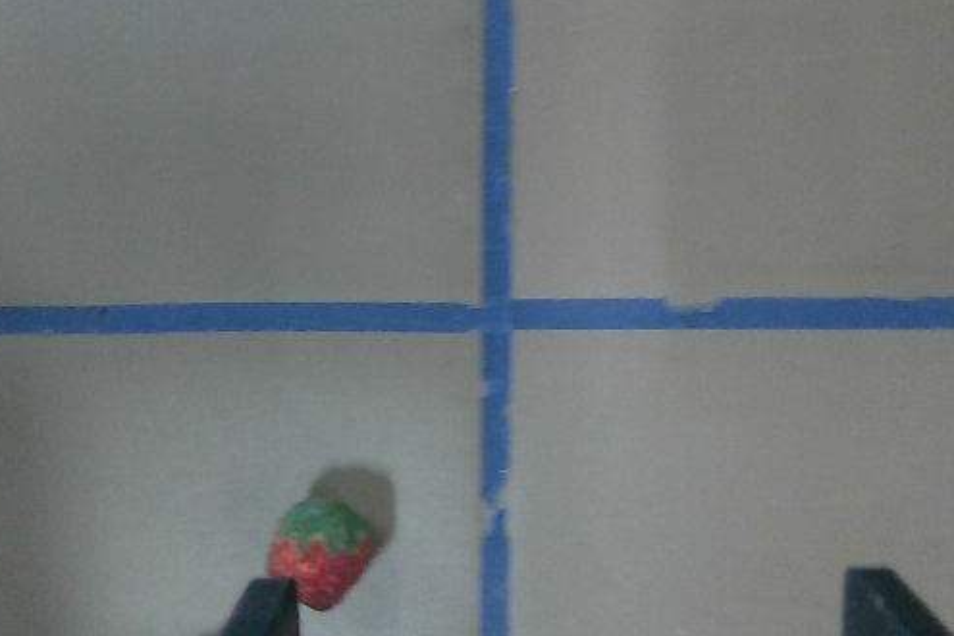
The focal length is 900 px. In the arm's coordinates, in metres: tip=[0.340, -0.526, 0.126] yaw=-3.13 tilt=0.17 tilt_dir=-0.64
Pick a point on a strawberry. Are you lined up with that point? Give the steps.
Strawberry: pixel (322, 548)
Going straight down, the gripper lands at: (596, 450)
Error right in the image ≈ -0.082 m
Error up in the image ≈ -0.025 m
Image right, in the arm's axes = (cos(yaw), sin(yaw)) = (cos(-3.13), sin(-3.13)) = (-1.000, -0.012)
Image up, in the arm's axes = (-sin(yaw), cos(yaw)) = (0.012, -1.000)
Move = error right × image right + error up × image up = -0.082 × (-1.000, -0.012) + (-0.025) × (0.012, -1.000) = (0.082, 0.026) m
Target = tip + move = (0.340, -0.526) + (0.082, 0.026) = (0.422, -0.500) m
Distance to move = √(0.082² + 0.026²) = 0.086 m
Lined up (within 0.02 m)? 0.086 ≥ 0.02, so no
